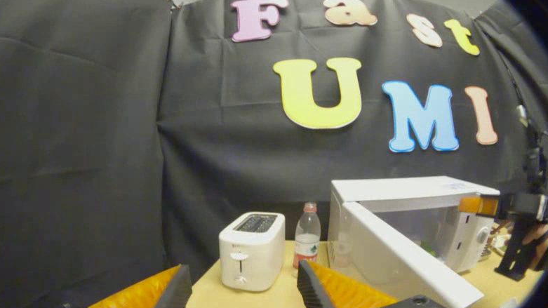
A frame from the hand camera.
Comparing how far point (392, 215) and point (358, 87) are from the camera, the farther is point (358, 87).
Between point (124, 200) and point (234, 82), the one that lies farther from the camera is point (234, 82).
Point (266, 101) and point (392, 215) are 644 millimetres apart.
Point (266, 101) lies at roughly 862 millimetres from the camera.
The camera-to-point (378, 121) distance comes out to 831 millimetres.
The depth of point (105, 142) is 598 millimetres.
